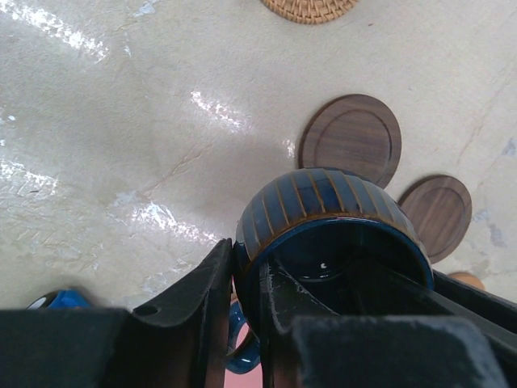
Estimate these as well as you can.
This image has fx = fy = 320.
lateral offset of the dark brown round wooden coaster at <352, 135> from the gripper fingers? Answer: right: 7.8 cm
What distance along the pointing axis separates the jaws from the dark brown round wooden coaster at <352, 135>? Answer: approximately 11.6 cm
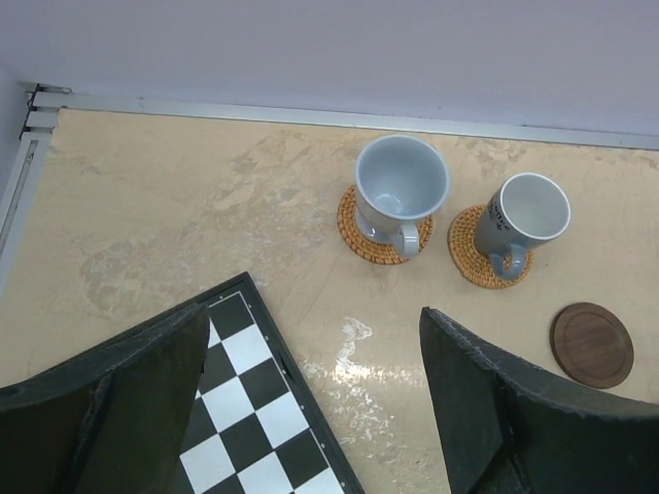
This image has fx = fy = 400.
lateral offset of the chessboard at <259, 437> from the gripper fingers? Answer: left: 5.8 cm
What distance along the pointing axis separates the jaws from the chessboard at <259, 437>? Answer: approximately 3.0 cm
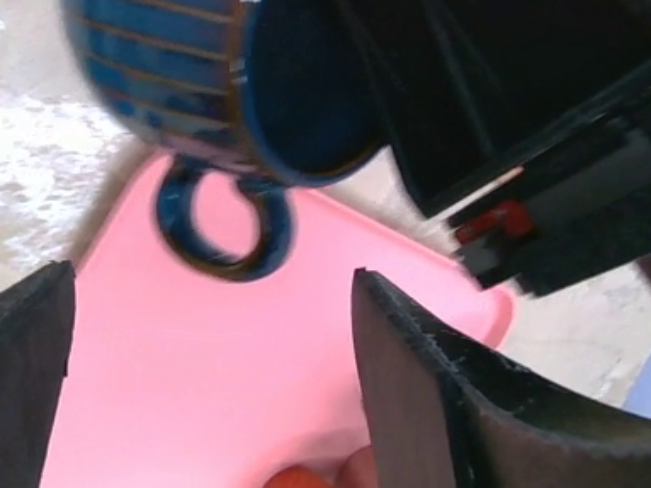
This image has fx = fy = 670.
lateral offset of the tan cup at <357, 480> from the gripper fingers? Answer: right: 8.0 cm
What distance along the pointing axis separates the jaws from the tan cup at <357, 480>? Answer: approximately 5.4 cm
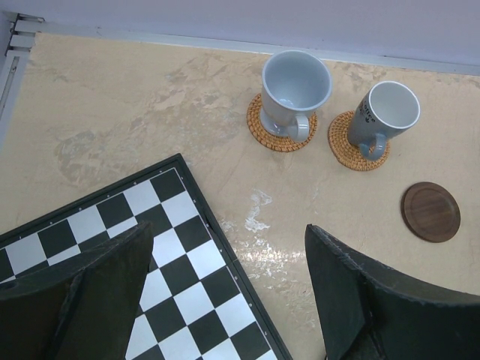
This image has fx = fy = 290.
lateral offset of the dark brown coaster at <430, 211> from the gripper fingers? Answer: right: 28.0 cm
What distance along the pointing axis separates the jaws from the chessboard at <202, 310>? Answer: approximately 3.3 cm
